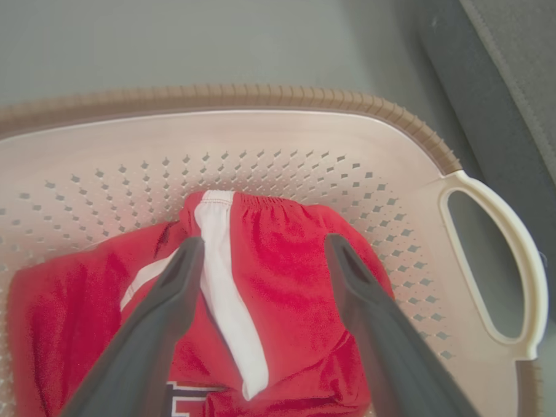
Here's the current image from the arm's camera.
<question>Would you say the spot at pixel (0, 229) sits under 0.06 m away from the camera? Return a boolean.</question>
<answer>false</answer>
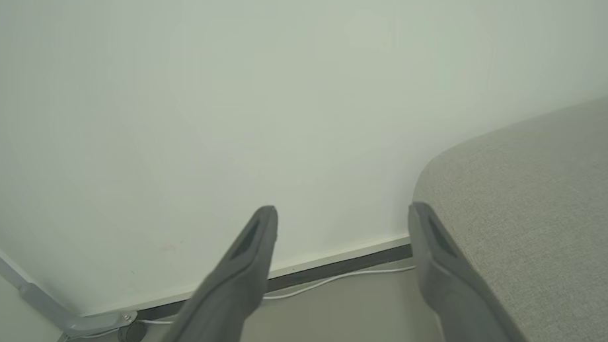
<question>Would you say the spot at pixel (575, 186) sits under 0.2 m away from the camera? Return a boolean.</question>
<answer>false</answer>
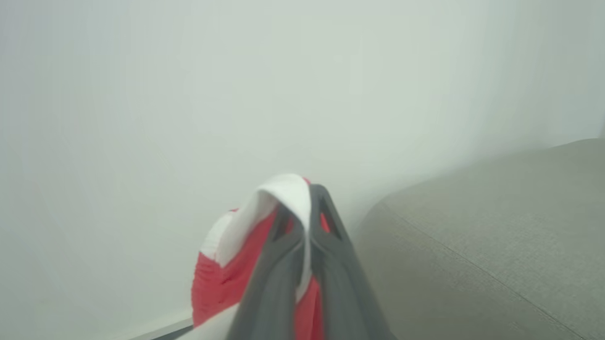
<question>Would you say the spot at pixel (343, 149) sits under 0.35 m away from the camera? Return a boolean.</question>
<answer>false</answer>
